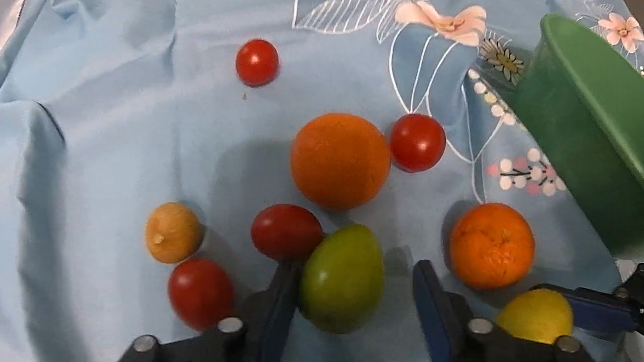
<question>Would the orange located at (x=340, y=157) have to shift right in the image to move horizontally toward the tan fruit located at (x=175, y=233)?</question>
<answer>No</answer>
<question>If the two vertical halves of the frame changed places, would the part of the blue flowered cloth located at (x=112, y=105) be found to the left of the centre line?</question>
<answer>No</answer>
<question>If you stood facing the lens, would the tan fruit located at (x=175, y=233) be on your right compared to the orange located at (x=340, y=157)?</question>
<answer>Yes</answer>
